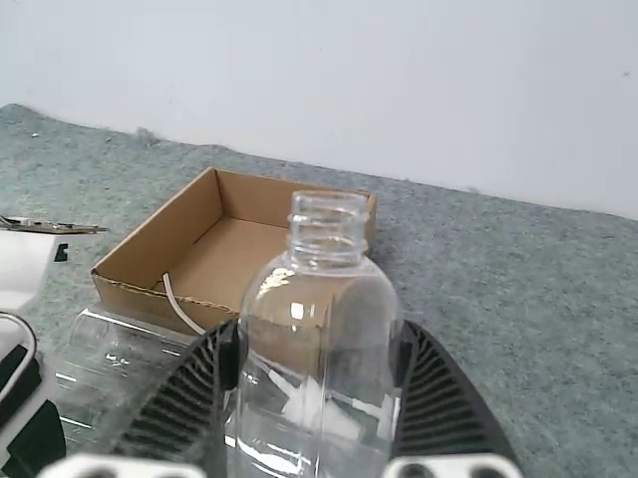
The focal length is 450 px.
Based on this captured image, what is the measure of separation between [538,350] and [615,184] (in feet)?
0.696

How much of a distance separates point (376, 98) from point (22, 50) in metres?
0.468

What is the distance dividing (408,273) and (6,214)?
0.382 meters

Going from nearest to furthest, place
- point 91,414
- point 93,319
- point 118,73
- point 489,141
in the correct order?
point 91,414
point 93,319
point 489,141
point 118,73

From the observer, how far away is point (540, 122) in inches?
16.23

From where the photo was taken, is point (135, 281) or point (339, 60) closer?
point (135, 281)

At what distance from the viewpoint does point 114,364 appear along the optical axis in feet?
0.945

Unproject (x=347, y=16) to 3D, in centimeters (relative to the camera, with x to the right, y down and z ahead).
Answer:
(1.6, -20.6, 41.7)

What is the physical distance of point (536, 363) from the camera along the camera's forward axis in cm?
29.3

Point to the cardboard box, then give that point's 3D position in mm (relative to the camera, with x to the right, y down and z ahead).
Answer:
(230, 249), at (-85, 9, 385)

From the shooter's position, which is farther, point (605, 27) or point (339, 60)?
point (339, 60)

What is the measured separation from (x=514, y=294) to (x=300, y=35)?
1.021 feet

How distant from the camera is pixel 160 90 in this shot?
21.01 inches

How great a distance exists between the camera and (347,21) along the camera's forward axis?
0.420 m

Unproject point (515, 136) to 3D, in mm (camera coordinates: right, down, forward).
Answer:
(176, -97, 427)

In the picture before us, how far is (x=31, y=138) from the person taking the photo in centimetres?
57.1

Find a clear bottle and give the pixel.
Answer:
(321, 289)

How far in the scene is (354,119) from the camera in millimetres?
471

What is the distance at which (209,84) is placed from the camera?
50.7cm
